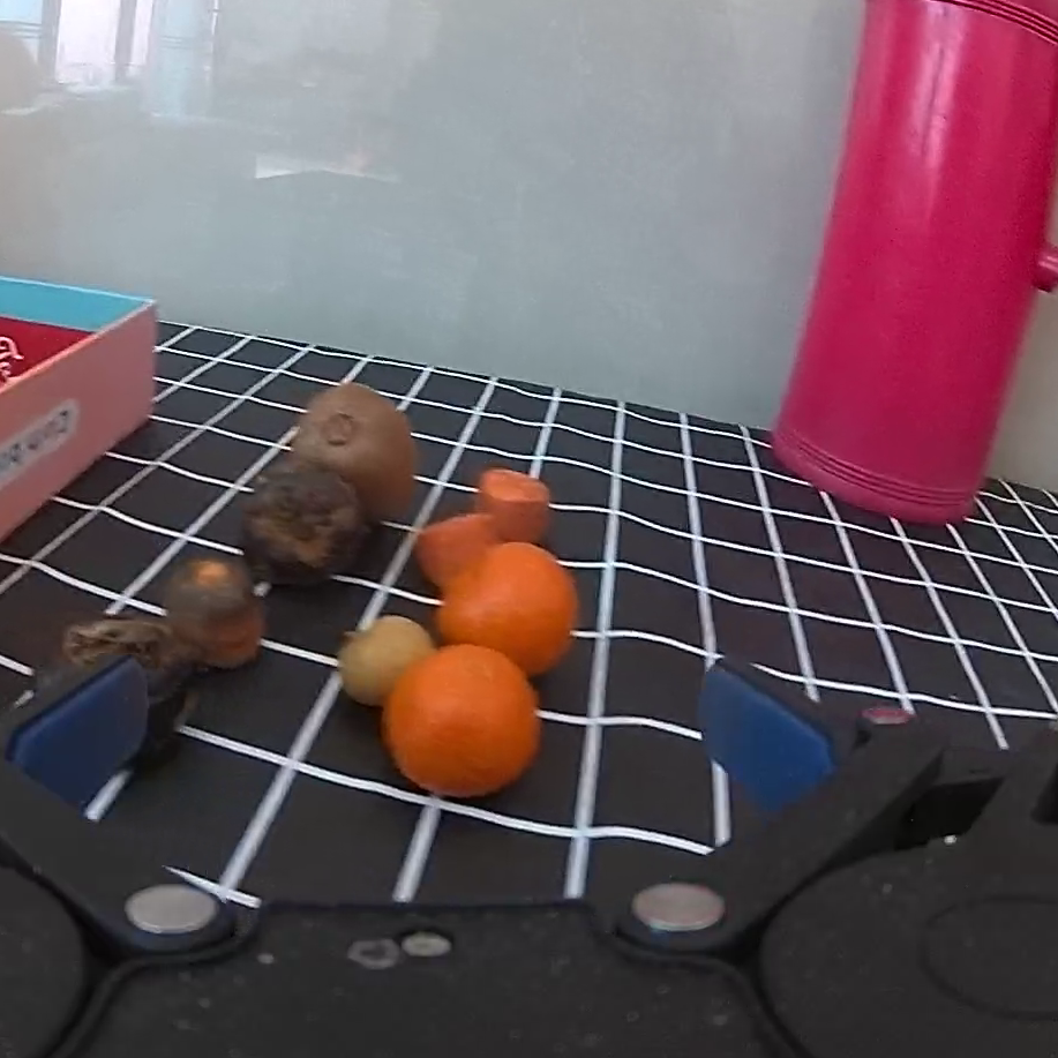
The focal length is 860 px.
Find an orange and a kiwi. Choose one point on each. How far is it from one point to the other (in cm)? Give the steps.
Orange: at (463, 723), depth ≈ 20.8 cm
Kiwi: at (354, 432), depth ≈ 31.6 cm
Difference in the image plane ≈ 8.4 cm
Depth difference = 31.6 − 20.8 = 10.8 cm
Distance = √(difference in the image plane² + depth difference²) = √(8.4² + 10.8²) = 13.7 cm
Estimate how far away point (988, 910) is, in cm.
4.8
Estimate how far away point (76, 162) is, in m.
0.594
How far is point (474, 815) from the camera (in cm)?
21.5
